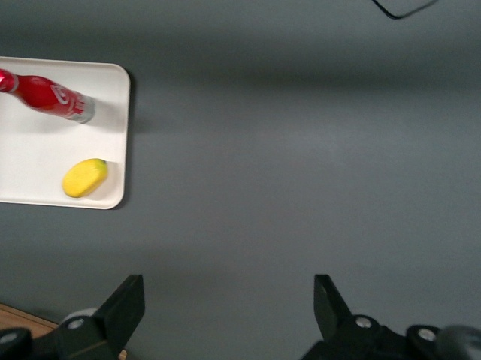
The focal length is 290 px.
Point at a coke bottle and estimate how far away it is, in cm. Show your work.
Position in the image: (43, 95)
Edges: (40, 111), (51, 80)
Apparent span = √((51 - 40)² + (111 - 80)²) = 33 px
Actual span ≈ 4.7 cm
Distance from the camera = focal length × actual span / apparent span = 290 × 4.7 / 33 = 41.3 cm
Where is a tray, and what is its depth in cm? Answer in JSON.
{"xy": [42, 145], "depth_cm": 53.8}
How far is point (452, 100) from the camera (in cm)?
53.0
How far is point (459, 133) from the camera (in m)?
0.53
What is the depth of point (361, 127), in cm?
53.2
